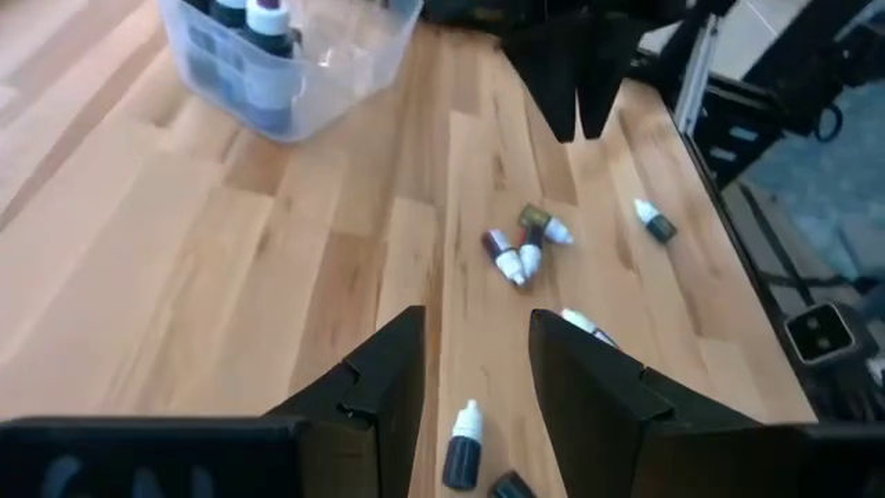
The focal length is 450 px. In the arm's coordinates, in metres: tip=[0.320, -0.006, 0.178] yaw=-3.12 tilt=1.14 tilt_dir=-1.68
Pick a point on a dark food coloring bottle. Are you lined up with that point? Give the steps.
Dark food coloring bottle: pixel (465, 443)
Where the gripper would land if it went straight down: below the image
Gap right in the image ≈ 0.045 m
Gap up in the image ≈ 0.036 m
Image right, in the arm's axes = (cos(yaw), sin(yaw)) = (cos(-3.12), sin(-3.12)) = (-1.000, -0.022)
Image up, in the arm's axes = (-sin(yaw), cos(yaw)) = (0.022, -1.000)
Move = gap right * image right + gap up * image up = 0.045 * (-1.000, -0.022) + 0.036 * (0.022, -1.000) = (-0.044, -0.037) m
Target = tip + move = (0.320, -0.006) + (-0.044, -0.037) = (0.276, -0.043) m
Distance to move = sqrt((-0.044)^2 + (-0.037)^2) = 0.057 m
Lined up (within 0.02 m)? 0.057 >= 0.02, so no
